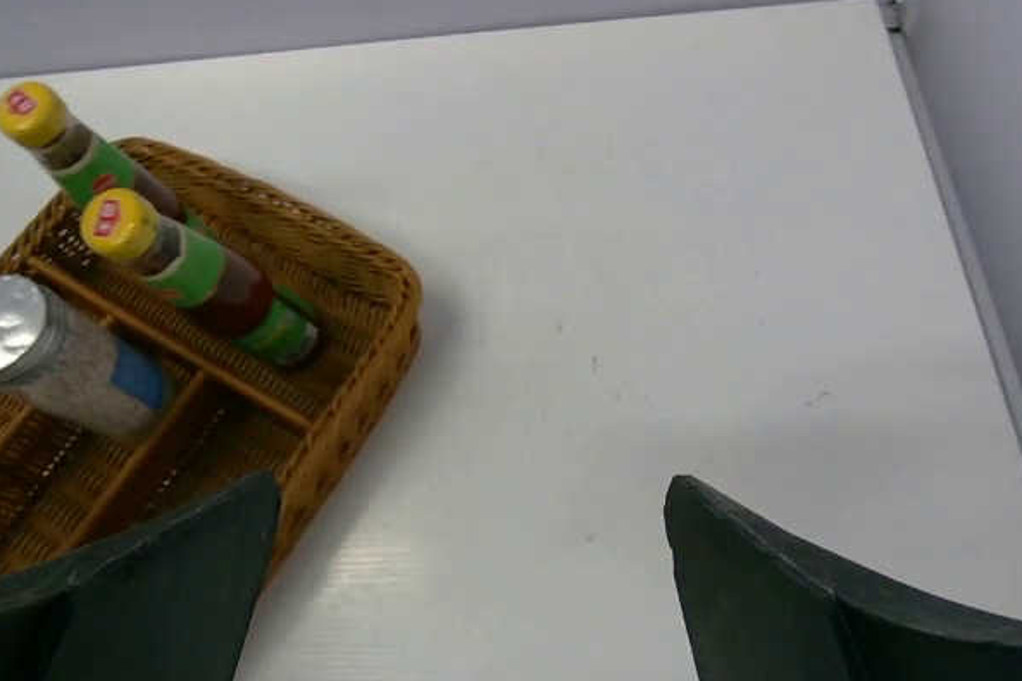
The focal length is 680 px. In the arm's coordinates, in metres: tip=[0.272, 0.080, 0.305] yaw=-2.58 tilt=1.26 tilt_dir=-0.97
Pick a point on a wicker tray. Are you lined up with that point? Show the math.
Wicker tray: at (43, 487)
Spot straight below the gripper: (542, 609)
Gap right in the image ≈ -0.341 m
Gap up in the image ≈ 0.080 m
Image right, in the arm's axes = (cos(yaw), sin(yaw)) = (cos(-2.58), sin(-2.58)) = (-0.846, -0.533)
Image up, in the arm's axes = (-sin(yaw), cos(yaw)) = (0.533, -0.846)
Move = gap right × image right + gap up × image up = -0.341 × (-0.846, -0.533) + 0.080 × (0.533, -0.846) = (0.331, 0.114) m
Target = tip + move = (0.272, 0.080) + (0.331, 0.114) = (0.603, 0.194) m
Distance to move = √(0.331² + 0.114²) = 0.350 m
Lined up (within 0.02 m)? 0.350 ≥ 0.02, so no
